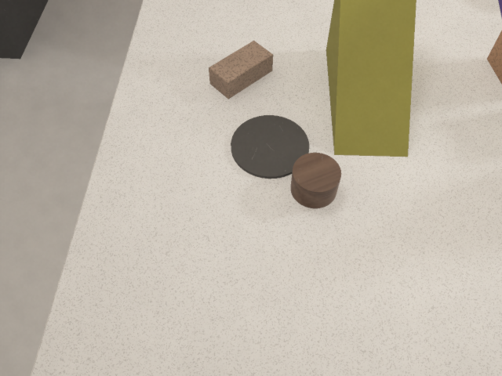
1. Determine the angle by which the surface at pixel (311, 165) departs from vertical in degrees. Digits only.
90
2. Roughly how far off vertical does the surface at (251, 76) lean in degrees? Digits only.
0
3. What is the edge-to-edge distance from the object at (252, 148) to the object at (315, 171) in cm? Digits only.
0.4
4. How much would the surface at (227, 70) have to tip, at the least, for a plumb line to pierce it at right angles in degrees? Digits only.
0
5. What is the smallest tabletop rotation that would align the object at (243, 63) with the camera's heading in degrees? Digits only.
48
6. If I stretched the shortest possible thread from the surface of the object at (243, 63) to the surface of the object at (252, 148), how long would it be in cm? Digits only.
4.2
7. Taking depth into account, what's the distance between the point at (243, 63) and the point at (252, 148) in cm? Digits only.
11.0
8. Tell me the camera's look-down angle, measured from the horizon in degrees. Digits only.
56
